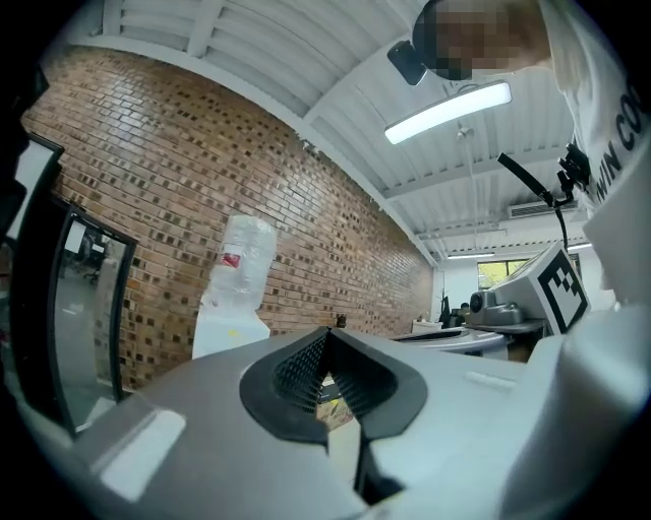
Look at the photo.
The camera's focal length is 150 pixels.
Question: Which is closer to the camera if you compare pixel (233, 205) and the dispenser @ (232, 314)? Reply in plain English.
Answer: The dispenser @ (232, 314) is the nearer one.

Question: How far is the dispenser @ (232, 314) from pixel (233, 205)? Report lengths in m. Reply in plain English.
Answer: approx 0.688 m

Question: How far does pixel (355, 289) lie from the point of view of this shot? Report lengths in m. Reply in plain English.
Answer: I'd estimate 1.614 m.

